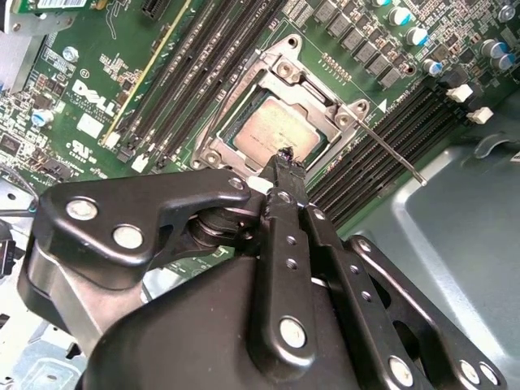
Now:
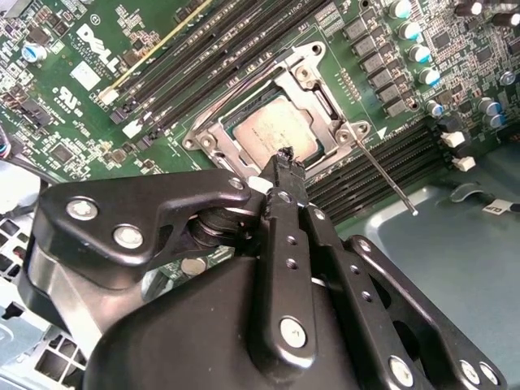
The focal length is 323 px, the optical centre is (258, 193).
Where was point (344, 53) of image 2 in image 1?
[321, 37]
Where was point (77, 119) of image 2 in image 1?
[93, 165]
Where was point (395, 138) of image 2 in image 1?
[398, 108]
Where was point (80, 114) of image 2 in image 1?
[95, 161]
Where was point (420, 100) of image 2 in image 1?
[414, 62]
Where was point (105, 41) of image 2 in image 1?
[98, 90]
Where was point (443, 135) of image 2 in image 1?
[448, 92]
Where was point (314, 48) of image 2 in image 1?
[290, 41]
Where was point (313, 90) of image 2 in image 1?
[299, 83]
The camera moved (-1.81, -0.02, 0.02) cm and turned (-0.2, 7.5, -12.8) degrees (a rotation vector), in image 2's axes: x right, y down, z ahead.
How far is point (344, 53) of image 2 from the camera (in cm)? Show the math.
Match in image 1: (321, 37)
Lens distortion: small
With the camera's turn undone = (321, 37) rotated by (0.2, -7.5, 12.8) degrees = (311, 52)
Shift in x = 311 - 344 = -33 px
Pixels from centre = 311 - 258 = 53 px
Depth = (focal length * move right - pixels from centre * move ahead) / shift = (323 * (-1.81) - 53 * 0.02) / (-33) = (-584.63 - 1.06) / (-33) = -585.69 / (-33) = 17.7 cm
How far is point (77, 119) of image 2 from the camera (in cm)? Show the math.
Match in image 1: (93, 165)
Lens distortion: small
With the camera's turn undone = (93, 165) rotated by (0.2, -7.5, 12.8) degrees = (47, 118)
Shift in x = 47 - 77 = -30 px
Pixels from centre = 47 - 258 = -211 px
Depth = (focal length * move right - pixels from centre * move ahead) / shift = (323 * (-1.81) - (-211) * 0.02) / (-30) = (-584.63 - (-4.22)) / (-30) = -580.41 / (-30) = 19.3 cm
